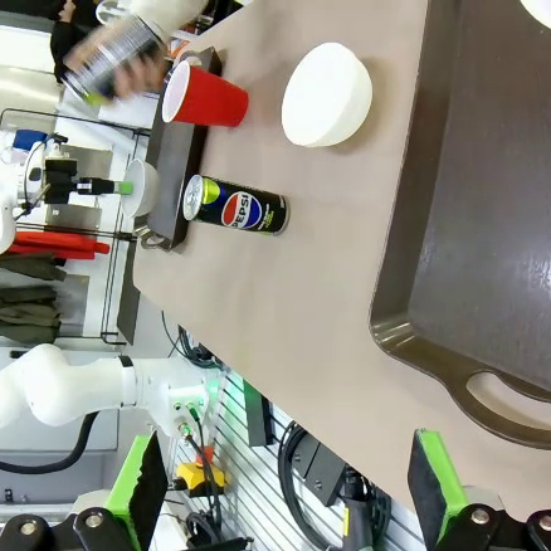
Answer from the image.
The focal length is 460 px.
The width across the can at column 211, row 200 works out to 2 in.
The true length of the can at column 211, row 200, not its pixel size, is 5 in.
Between the can at column 211, row 200 and the red cup at column 200, row 97, the distance is 9 in.
The camera sees the can at column 211, row 200 at a depth of 19 in.
